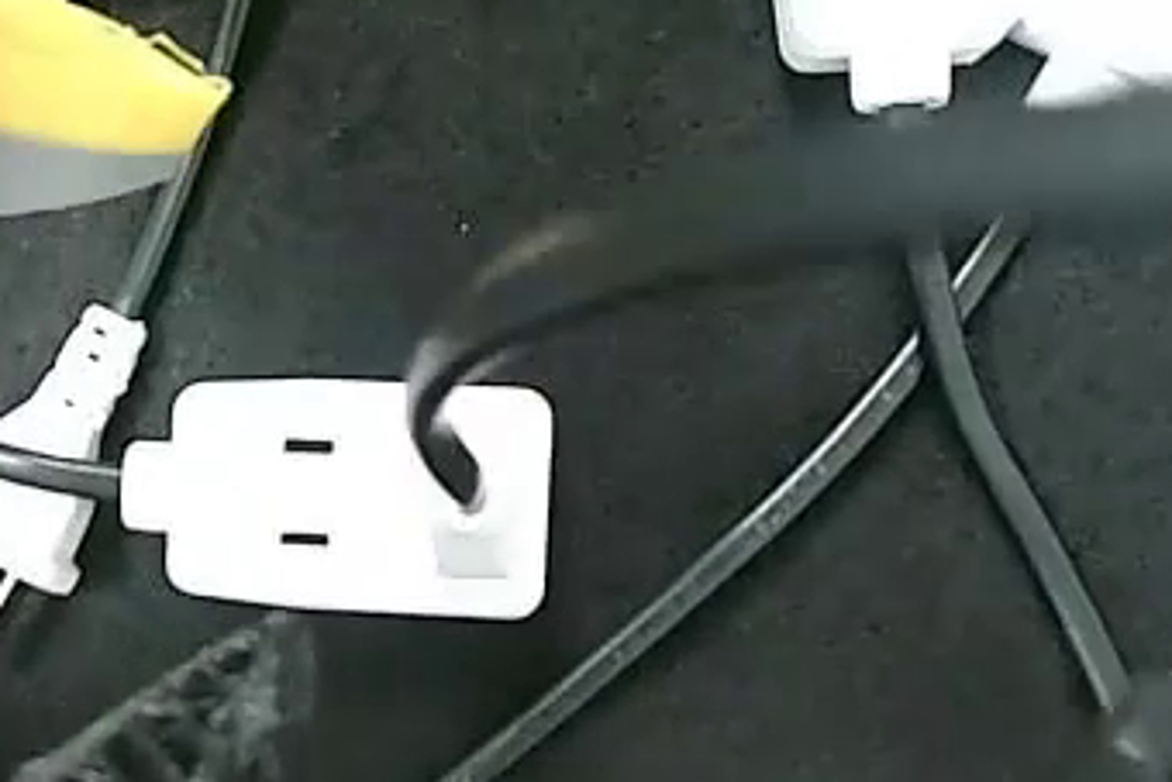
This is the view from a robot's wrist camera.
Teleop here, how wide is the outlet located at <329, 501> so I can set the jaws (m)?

Width-wise, the outlet located at <329, 501> comes in at 0.030 meters.

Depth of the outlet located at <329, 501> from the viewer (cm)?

Looking through the camera, the outlet located at <329, 501> is about 20.0 centimeters away.

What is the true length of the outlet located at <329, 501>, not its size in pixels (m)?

The maximum extent of the outlet located at <329, 501> is roughly 0.057 meters.

